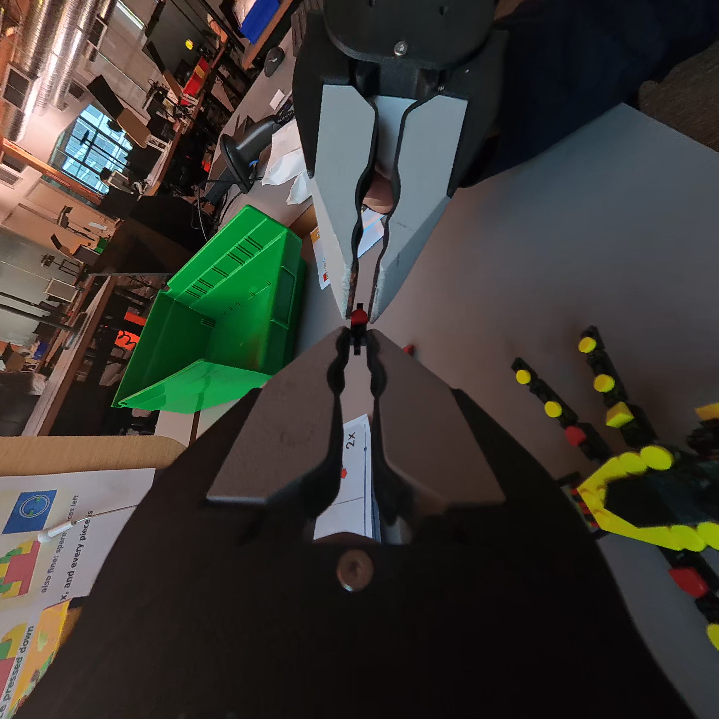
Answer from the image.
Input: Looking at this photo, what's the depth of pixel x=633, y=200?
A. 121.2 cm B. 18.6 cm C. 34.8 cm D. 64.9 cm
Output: B.
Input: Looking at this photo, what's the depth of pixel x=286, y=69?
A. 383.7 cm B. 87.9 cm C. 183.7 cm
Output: B.
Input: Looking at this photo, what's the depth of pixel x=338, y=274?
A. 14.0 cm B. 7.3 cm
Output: A.
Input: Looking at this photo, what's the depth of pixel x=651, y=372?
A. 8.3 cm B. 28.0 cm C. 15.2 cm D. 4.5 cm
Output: C.
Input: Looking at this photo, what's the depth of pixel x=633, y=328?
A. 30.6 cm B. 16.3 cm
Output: B.
